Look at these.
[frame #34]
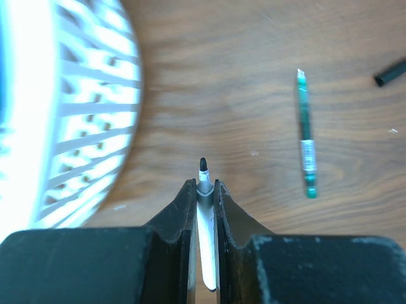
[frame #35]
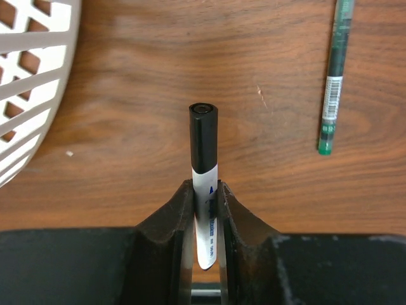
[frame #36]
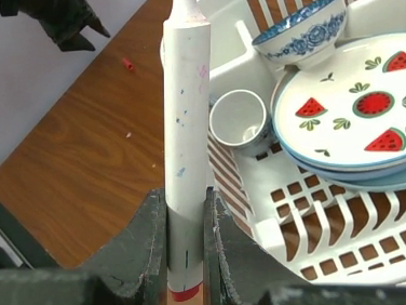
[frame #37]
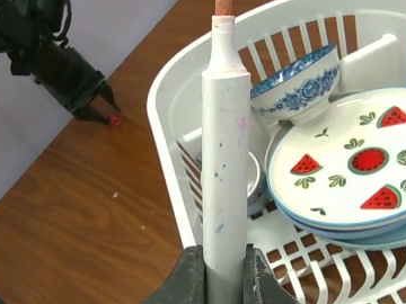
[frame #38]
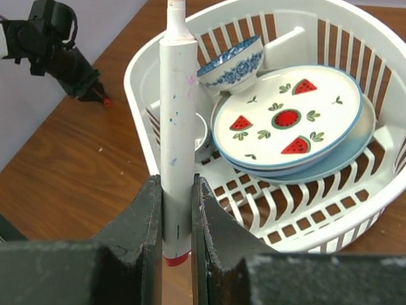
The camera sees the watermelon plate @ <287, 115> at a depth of 0.491m.
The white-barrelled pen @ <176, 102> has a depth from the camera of 0.110m.
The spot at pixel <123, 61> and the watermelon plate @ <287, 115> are 0.494m apart.
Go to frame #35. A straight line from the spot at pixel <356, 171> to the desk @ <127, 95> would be 0.193m long.
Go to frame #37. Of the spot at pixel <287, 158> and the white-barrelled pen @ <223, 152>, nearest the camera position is the white-barrelled pen @ <223, 152>.
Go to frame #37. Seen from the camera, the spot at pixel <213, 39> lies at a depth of 0.108m.
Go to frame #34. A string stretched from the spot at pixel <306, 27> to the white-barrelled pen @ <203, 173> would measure 0.177m.
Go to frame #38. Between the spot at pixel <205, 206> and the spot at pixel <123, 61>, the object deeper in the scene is the spot at pixel <123, 61>.
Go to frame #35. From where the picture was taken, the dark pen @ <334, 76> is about 0.165m away.
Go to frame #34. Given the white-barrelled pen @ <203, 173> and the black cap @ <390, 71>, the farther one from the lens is the black cap.
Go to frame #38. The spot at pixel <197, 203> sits 0.113m from the camera.
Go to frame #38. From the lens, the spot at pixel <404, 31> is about 0.606m away.
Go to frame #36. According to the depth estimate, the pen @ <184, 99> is 0.110m from the camera.
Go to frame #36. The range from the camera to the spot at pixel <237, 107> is 0.506m.
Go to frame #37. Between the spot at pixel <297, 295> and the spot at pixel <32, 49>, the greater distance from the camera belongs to the spot at pixel <32, 49>.
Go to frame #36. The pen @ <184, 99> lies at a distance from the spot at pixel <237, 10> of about 0.477m.
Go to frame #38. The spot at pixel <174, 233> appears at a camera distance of 0.129m.
